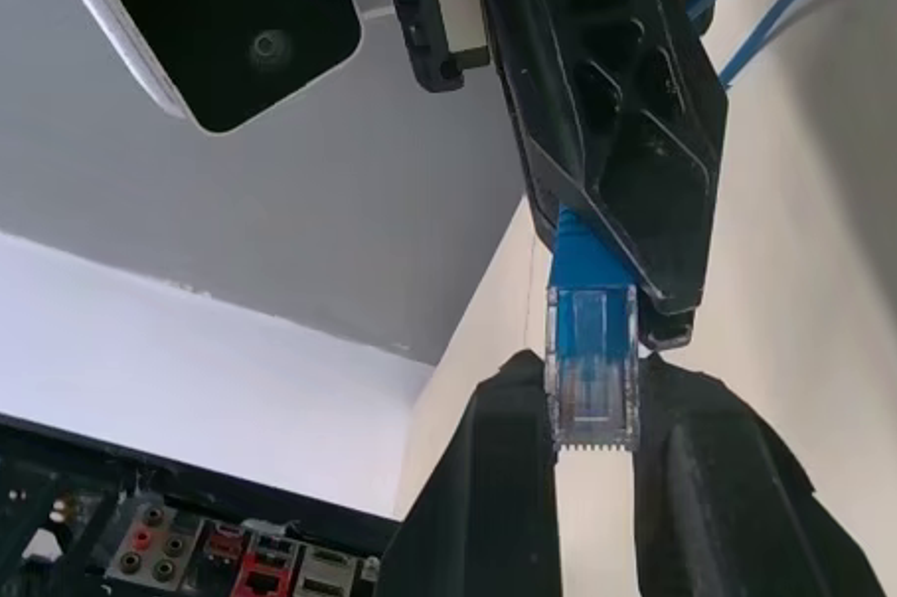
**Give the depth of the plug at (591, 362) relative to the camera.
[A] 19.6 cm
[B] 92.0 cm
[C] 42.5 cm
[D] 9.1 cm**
[D] 9.1 cm

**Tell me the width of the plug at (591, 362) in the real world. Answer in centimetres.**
1.0 cm.

